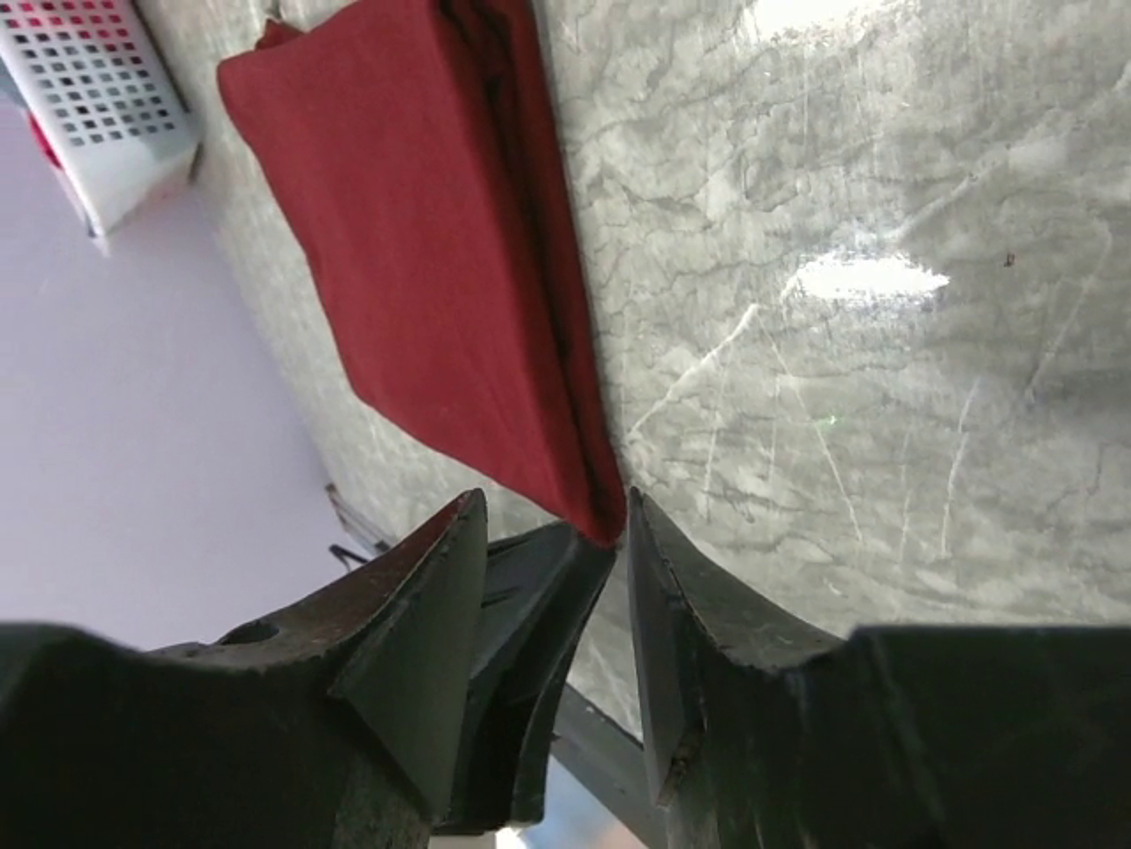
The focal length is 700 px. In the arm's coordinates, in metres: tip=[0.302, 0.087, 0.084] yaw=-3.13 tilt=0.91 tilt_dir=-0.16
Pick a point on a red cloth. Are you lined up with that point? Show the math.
Red cloth: pixel (394, 122)
Going straight down, the gripper lands at: (778, 375)
Offset right in the image ~ -0.167 m
Offset up in the image ~ 0.025 m
Image right, in the arm's axes = (cos(yaw), sin(yaw)) = (cos(-3.13), sin(-3.13)) = (-1.000, -0.012)
Image up, in the arm's axes = (-sin(yaw), cos(yaw)) = (0.012, -1.000)
Move = offset right * image right + offset up * image up = -0.167 * (-1.000, -0.012) + 0.025 * (0.012, -1.000) = (0.167, -0.023) m
Goal = tip + move = (0.302, 0.087) + (0.167, -0.023) = (0.469, 0.064) m
Distance to move = sqrt(0.167**2 + (-0.023)**2) = 0.169 m
Lined up (within 0.02 m)? 0.169 >= 0.02, so no
